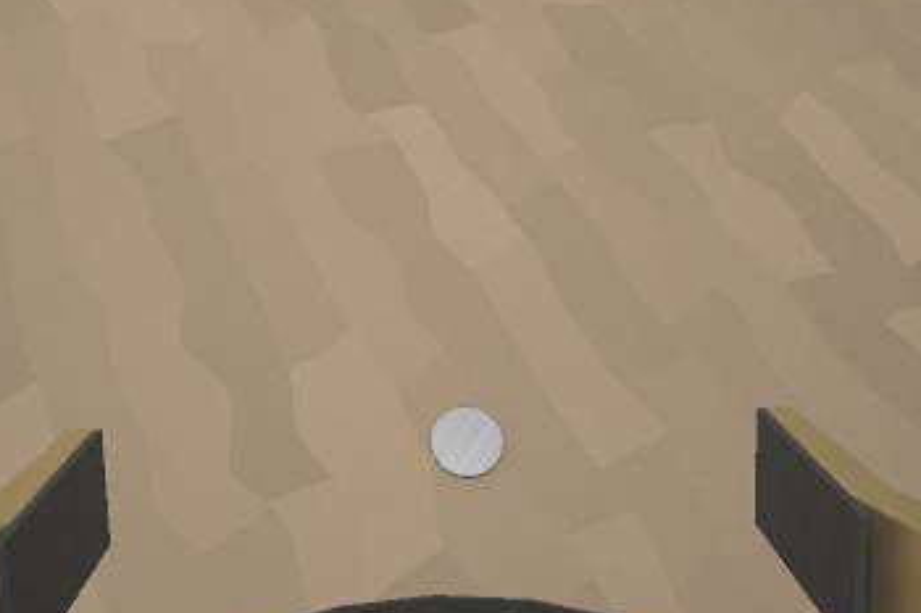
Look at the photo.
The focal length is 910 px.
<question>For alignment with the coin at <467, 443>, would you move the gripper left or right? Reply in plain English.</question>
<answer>To grasp the coin at <467, 443>, the jaws have to slide right.</answer>
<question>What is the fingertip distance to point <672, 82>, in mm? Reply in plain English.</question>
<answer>The distance separating point <672, 82> from the fingertips is 245 mm.</answer>
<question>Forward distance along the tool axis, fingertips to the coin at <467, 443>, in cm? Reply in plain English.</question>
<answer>Along the tool axis, the coin at <467, 443> sits beyond the tool tip by 11.4 cm.</answer>
